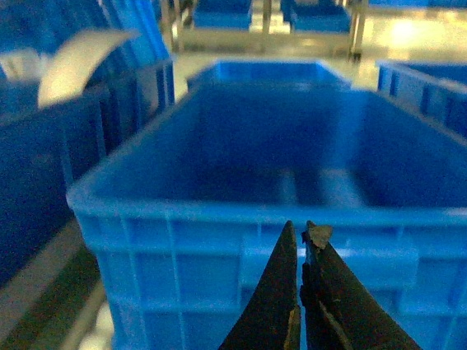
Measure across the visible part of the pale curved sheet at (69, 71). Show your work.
Physical span ≈ 17.0 cm
Opposite edges: (37, 103), (113, 29)
Span in pixels = sqrt((113 - 37)^2 + (103 - 29)^2) = 106 px
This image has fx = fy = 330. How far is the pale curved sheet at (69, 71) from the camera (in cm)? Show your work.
Depth = focal length * physical span / span in pixels = 330 * 17.0 / 106 = 52.9 cm
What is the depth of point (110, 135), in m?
0.60
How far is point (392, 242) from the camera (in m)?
0.20
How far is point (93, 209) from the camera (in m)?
0.19
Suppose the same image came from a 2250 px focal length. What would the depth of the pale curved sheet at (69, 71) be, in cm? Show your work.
Depth = focal length * physical span / span in pixels = 2250 * 17.0 / 106 = 360.8 cm
